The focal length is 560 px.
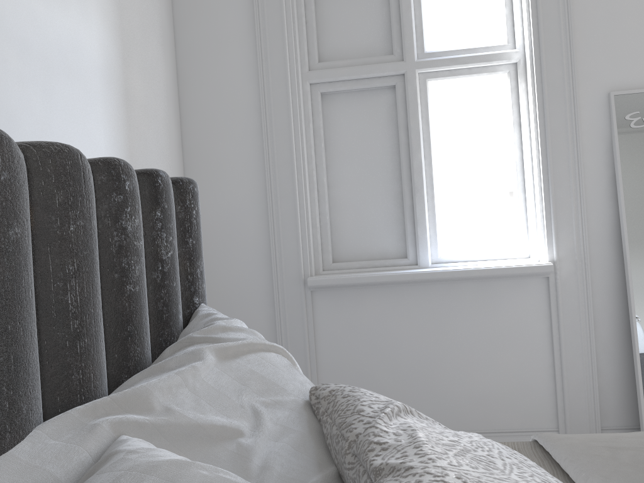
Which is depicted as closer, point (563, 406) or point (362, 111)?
point (563, 406)

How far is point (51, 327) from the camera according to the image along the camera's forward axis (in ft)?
2.46

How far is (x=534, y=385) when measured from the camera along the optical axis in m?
2.52

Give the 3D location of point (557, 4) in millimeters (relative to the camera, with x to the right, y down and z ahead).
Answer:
(1042, -1039, 2468)

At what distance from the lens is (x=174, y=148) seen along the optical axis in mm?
2594

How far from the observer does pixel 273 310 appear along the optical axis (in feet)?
8.70

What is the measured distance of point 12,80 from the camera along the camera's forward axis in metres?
1.47

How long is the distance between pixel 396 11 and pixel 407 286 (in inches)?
51.5

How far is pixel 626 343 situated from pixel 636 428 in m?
0.38

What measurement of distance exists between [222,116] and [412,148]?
92 cm

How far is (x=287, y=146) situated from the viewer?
2615 mm

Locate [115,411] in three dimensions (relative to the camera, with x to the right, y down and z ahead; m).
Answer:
(-0.28, 0.24, 0.77)

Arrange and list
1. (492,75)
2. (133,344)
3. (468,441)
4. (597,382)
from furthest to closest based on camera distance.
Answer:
1. (492,75)
2. (597,382)
3. (133,344)
4. (468,441)

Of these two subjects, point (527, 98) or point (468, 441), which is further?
point (527, 98)

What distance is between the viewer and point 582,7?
8.12 ft

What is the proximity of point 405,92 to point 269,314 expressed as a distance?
124 cm

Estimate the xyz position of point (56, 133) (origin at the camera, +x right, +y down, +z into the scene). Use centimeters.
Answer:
(-79, -31, 166)

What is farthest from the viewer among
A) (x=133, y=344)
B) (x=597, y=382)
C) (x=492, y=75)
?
(x=492, y=75)

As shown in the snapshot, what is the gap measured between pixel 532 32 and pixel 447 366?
1.55 meters

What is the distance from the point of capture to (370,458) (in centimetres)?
72

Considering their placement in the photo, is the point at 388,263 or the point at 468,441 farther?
the point at 388,263

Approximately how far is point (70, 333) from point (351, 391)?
463 millimetres

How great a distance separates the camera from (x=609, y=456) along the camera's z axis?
100 centimetres
